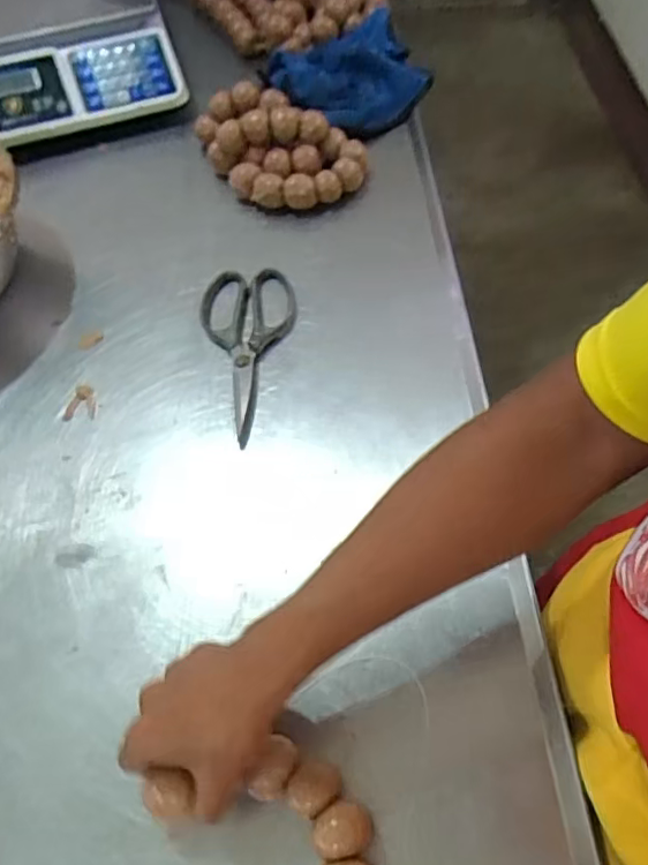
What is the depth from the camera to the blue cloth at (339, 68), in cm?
86.6
